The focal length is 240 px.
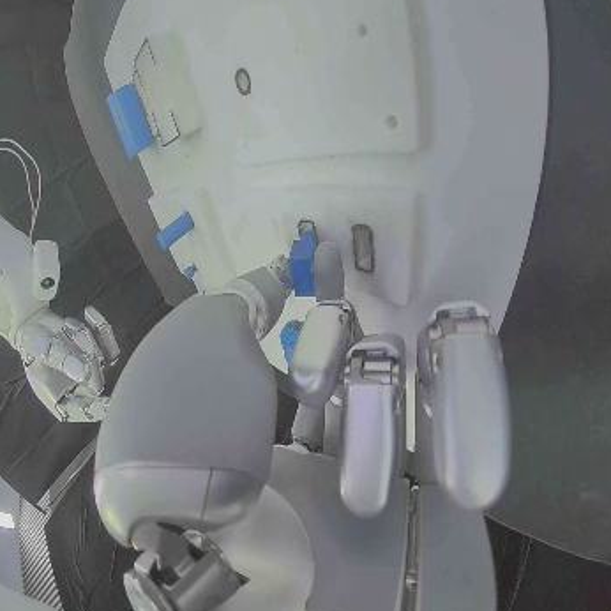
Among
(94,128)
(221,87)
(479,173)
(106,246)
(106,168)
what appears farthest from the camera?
(106,246)

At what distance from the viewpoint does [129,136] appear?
6.96 inches

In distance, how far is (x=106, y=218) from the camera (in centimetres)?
78.9

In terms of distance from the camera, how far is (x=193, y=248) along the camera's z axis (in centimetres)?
25.2

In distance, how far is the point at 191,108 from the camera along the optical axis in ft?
0.46

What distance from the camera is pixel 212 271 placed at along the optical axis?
0.25 metres

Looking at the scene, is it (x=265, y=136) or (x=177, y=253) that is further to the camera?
(x=177, y=253)

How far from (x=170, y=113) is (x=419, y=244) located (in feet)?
0.58

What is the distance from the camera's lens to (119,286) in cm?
92.8

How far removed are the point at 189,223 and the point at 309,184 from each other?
0.477 ft

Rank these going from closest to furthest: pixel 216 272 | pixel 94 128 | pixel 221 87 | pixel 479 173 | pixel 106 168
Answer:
pixel 479 173 → pixel 221 87 → pixel 216 272 → pixel 94 128 → pixel 106 168

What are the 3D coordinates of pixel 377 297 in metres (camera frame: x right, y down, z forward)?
(0.041, -0.004, 0.136)

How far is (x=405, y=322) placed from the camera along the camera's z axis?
14.1 cm

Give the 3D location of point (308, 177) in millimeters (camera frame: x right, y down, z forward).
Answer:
(2, -57, 127)

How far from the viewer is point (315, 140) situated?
0.10 m

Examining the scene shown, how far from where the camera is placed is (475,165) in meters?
0.07

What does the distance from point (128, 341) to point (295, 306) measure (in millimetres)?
1231

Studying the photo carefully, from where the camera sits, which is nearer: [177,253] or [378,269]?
[378,269]

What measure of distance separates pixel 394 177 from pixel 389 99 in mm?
29

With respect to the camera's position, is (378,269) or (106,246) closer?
(378,269)

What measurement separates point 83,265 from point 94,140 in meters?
0.64

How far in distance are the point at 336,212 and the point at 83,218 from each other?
1.10 m

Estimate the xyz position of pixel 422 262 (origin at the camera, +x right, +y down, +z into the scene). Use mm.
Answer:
(59, -17, 113)
